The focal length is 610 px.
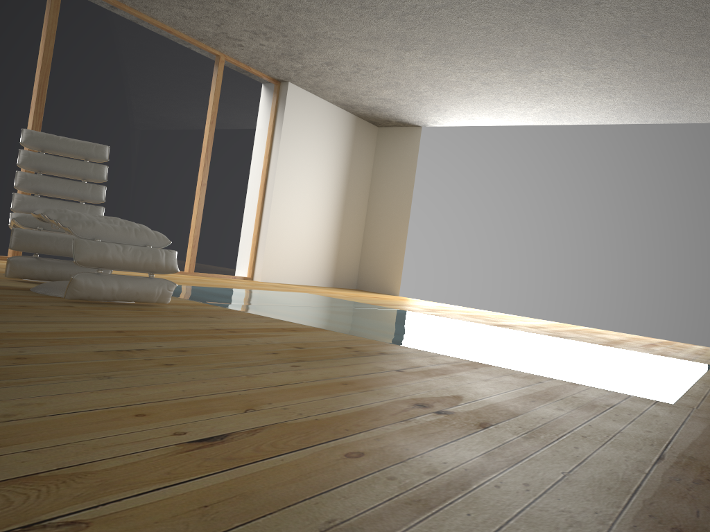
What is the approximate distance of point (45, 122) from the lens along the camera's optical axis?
204 inches

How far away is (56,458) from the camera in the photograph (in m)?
0.94

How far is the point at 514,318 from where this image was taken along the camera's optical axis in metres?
6.90

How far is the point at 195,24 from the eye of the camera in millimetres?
5944

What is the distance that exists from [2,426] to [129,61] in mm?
5400

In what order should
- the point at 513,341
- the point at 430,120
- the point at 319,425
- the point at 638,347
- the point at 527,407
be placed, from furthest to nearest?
the point at 430,120
the point at 638,347
the point at 513,341
the point at 527,407
the point at 319,425

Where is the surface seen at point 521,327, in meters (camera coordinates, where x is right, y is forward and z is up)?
(1.49, 5.51, -0.72)

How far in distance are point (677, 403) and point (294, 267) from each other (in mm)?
5912

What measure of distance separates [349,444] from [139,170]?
5344mm

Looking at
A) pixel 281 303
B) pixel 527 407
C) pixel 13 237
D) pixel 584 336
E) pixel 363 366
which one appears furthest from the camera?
pixel 584 336

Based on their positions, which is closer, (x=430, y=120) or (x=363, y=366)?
(x=363, y=366)

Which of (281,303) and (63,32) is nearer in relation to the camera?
(281,303)

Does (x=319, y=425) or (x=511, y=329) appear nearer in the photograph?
(x=319, y=425)

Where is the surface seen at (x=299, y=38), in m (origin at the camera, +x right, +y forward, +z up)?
(-0.54, 5.93, 2.02)

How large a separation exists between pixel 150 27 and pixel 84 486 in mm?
5885

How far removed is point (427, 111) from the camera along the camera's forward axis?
796cm

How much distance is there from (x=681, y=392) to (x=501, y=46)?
3.68 m

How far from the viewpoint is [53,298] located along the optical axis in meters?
2.94

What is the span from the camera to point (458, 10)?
15.9 feet

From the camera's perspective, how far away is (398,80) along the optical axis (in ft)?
22.3

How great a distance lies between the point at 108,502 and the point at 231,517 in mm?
162

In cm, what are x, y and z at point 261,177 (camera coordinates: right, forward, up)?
(-114, 744, 85)

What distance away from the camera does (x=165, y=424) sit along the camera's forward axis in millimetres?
1183
